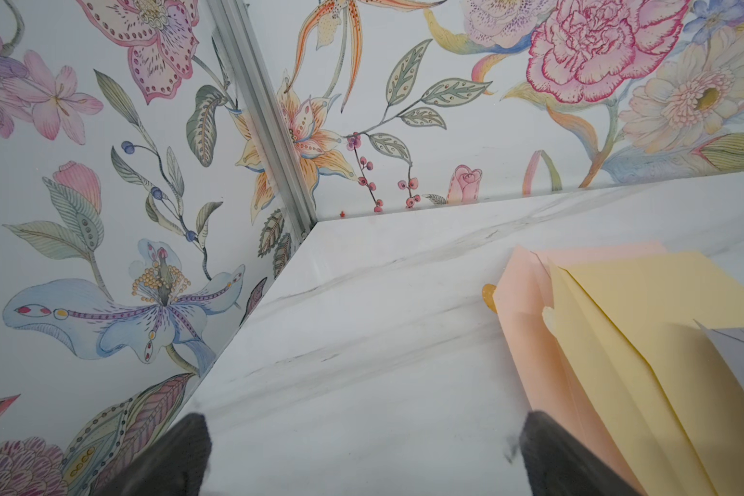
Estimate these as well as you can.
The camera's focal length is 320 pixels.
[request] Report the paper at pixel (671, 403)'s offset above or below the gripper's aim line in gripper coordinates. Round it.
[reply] down by 7 centimetres
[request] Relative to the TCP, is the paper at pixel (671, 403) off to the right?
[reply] yes
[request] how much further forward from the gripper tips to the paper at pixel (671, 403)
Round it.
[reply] 7 centimetres
